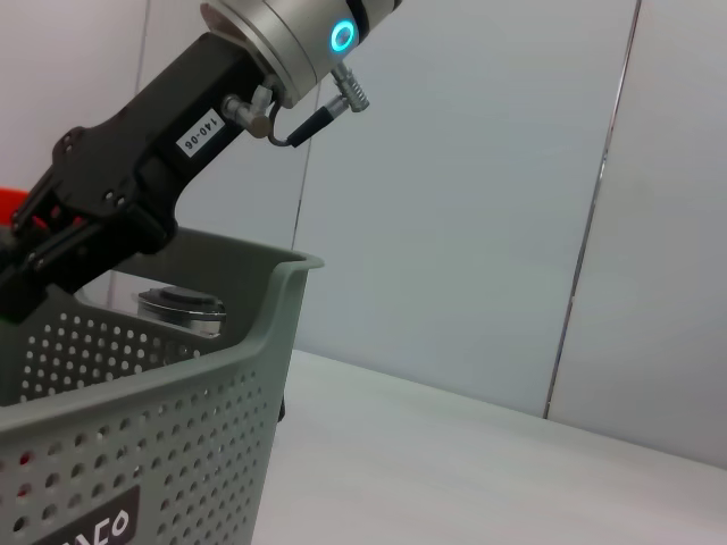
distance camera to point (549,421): 33 inches
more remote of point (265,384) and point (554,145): point (554,145)
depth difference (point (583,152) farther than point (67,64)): 12 inches
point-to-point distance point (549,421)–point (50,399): 29 inches
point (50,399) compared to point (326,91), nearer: point (50,399)
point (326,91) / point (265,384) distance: 28 inches
